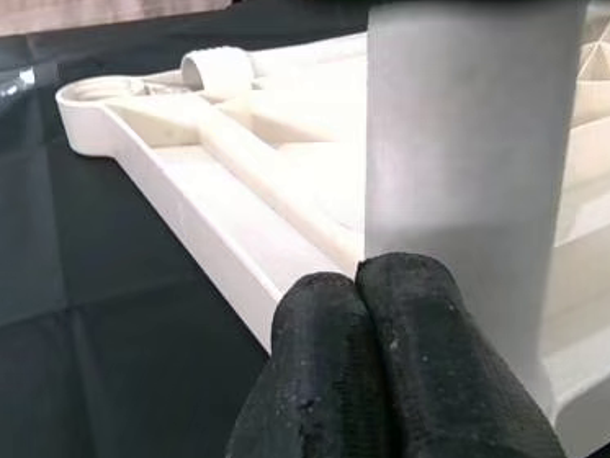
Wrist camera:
In three-dimensional space, how far apart are point (123,378) and point (444,92)? Give it in centimetres.
Answer:
17.7 cm.
From where this photo was taken, how far away is point (205,177)? Give it in centimetres.
Answer:
34.3 cm.
depth from camera for point (123,378)
Give it in centimetres.
Answer:
24.1 cm.
the depth at point (84,216)? Give it in centimetres.
Answer:
34.8 cm.
What's the distance to point (61,386) from the camera position? Give it in centimetres.
Answer:
23.9 cm.
